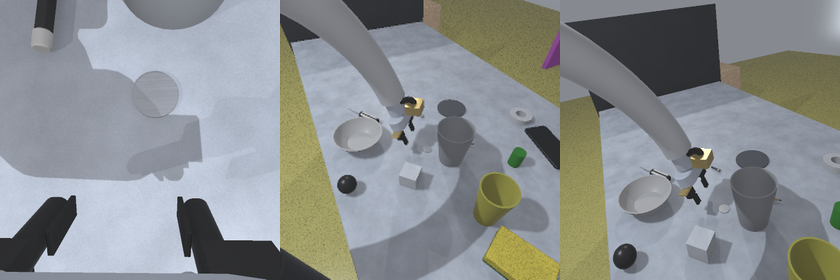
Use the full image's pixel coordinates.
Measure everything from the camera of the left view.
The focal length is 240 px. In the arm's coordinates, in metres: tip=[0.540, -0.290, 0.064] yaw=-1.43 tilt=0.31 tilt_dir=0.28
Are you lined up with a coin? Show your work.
Coin: pixel (155, 94)
Going straight down, the gripper lands at: (133, 197)
Gap right in the image ≈ 0.012 m
Gap up in the image ≈ 0.054 m
Image right, in the arm's axes = (cos(yaw), sin(yaw)) = (cos(-1.43), sin(-1.43)) = (0.140, -0.990)
Image up, in the arm's axes = (-sin(yaw), cos(yaw)) = (0.990, 0.140)
Move = gap right · image right + gap up · image up = 0.012 · (0.140, -0.990) + 0.054 · (0.990, 0.140) = (0.055, -0.004) m
Target = tip + move = (0.540, -0.290) + (0.055, -0.004) = (0.595, -0.294) m
Distance to move = √(0.055² + (-0.004)²) = 0.055 m
Lined up (within 0.02 m)? 0.055 ≥ 0.02, so no
